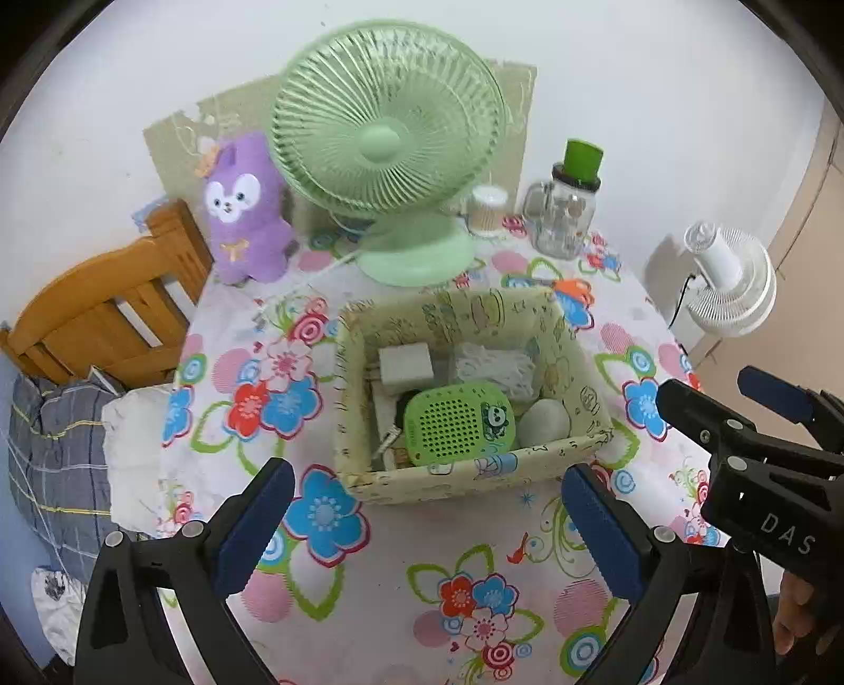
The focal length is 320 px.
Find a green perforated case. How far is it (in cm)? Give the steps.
Pixel: (457, 424)
Opposite edges: (403, 432), (513, 413)
Apparent size = √((513 - 403)² + (432 - 413)²) = 112 px
True size ≈ 9.4 cm
Depth = focal length · true size / apparent size = 320 · 9.4 / 112 = 26.9 cm
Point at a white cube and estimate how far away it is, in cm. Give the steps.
Pixel: (406, 363)
Opposite edges: (380, 373), (431, 362)
Apparent size = √((431 - 380)² + (373 - 362)²) = 52 px
True size ≈ 4.7 cm
Depth = focal length · true size / apparent size = 320 · 4.7 / 52 = 28.9 cm
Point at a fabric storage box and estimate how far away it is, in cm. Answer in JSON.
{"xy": [463, 483], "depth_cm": 20.8}
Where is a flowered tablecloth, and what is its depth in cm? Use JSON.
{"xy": [380, 584], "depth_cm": 23.3}
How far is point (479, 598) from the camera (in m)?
0.226
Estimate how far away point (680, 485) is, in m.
0.267
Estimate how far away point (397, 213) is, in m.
0.314
